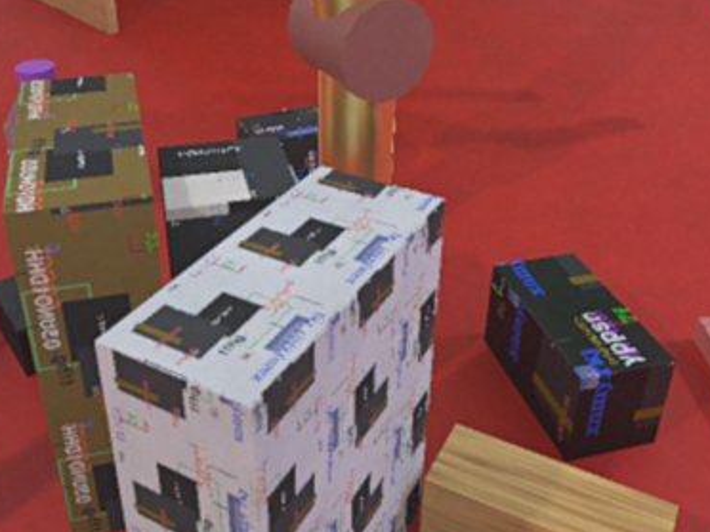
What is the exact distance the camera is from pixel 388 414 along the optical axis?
0.406 m

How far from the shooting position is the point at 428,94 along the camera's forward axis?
41.38 inches

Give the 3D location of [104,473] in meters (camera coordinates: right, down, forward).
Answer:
(-0.137, 0.113, 0.466)

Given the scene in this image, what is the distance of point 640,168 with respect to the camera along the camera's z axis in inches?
35.05

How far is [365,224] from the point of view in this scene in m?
0.371

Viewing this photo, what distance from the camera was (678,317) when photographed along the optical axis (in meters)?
0.676

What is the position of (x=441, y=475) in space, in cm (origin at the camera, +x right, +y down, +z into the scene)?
(4.7, 11.4, 47.3)

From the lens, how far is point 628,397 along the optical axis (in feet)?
1.737

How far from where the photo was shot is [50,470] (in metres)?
0.531

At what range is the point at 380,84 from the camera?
0.615m

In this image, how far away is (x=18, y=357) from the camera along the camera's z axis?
605 millimetres

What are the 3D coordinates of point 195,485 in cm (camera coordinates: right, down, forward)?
(-5.9, 8.0, 31.4)
